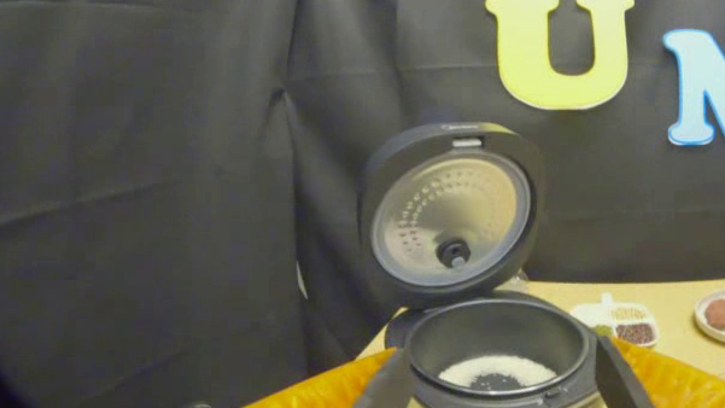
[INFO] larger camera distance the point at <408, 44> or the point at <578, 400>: the point at <408, 44>
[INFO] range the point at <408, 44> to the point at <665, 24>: 25.6 in
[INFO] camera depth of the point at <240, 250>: 35.5 in
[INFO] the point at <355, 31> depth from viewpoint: 36.4 in
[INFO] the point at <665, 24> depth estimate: 23.6 in
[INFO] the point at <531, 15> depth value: 29.7 in
